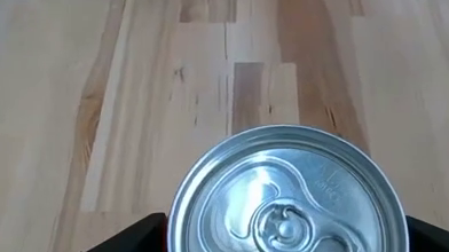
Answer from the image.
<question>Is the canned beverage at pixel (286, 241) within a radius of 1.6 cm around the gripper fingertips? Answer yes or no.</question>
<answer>no</answer>
